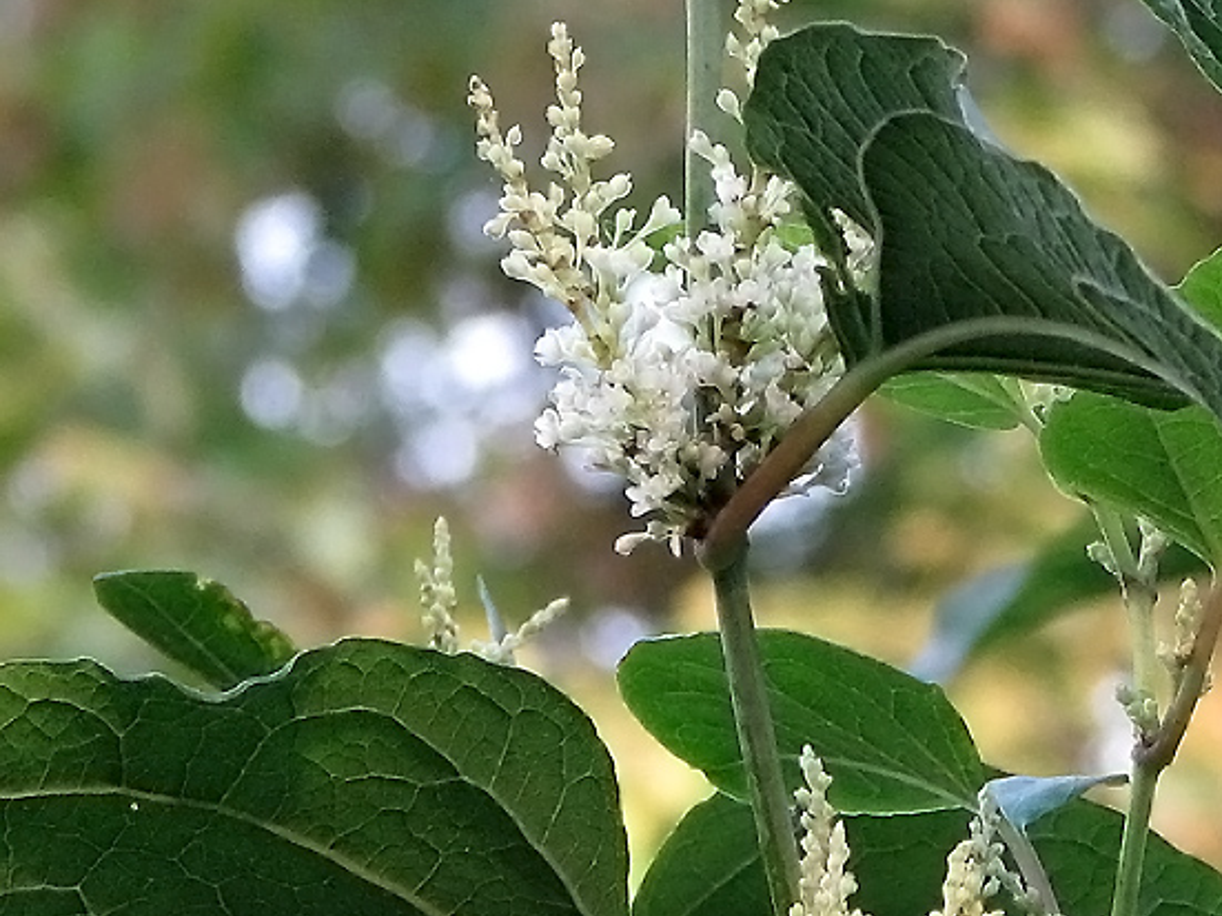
Find the true width of the white flower cluster located at (670, 307). Use a full sentence.
A gripper closing on the white flower cluster located at (670, 307) needs an opening of about 3.3 cm.
How long would the white flower cluster located at (670, 307) be if I held it up to a ruler? Use a full sentence.
The estimated length of the white flower cluster located at (670, 307) is 5.8 cm.
How far away from the viewer does the white flower cluster located at (670, 307) sit? Use a full sentence.
The distance from the camera to the white flower cluster located at (670, 307) is 35.2 cm.
